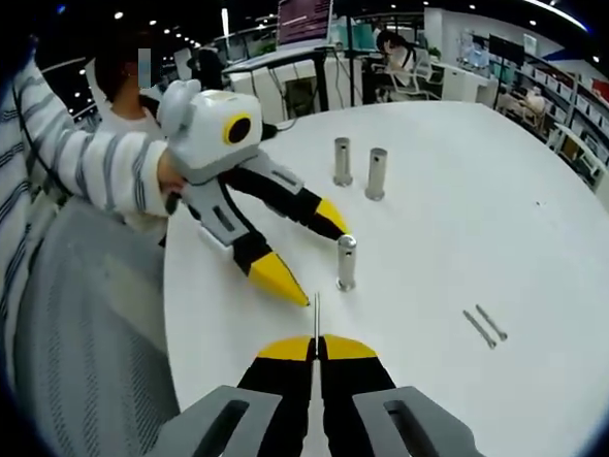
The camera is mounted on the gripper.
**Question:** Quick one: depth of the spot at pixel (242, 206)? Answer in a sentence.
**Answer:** I'd estimate 11.5in.

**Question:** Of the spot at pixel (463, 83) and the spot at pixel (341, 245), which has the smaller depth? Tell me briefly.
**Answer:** Closer: the spot at pixel (341, 245)

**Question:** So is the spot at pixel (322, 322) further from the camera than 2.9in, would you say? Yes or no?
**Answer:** yes

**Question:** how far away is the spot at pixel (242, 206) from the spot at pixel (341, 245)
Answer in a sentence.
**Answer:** The distance is about 7.3in.

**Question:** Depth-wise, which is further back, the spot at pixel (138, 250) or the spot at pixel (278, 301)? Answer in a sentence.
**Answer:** The spot at pixel (138, 250) is the more distant one.

